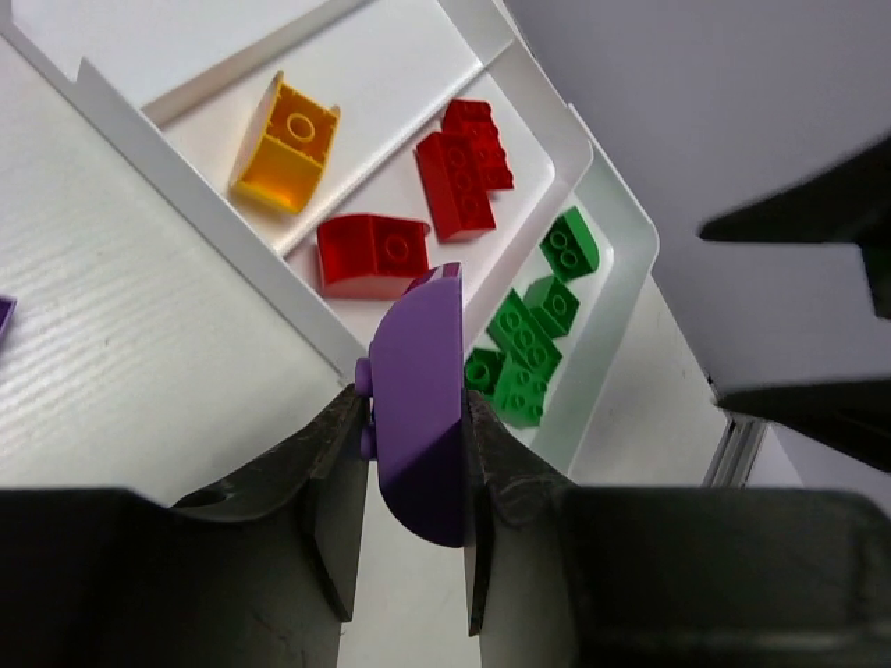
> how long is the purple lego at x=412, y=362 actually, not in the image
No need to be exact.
2 in.
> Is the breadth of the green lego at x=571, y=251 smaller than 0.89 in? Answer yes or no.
No.
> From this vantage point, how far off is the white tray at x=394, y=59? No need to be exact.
14 in.
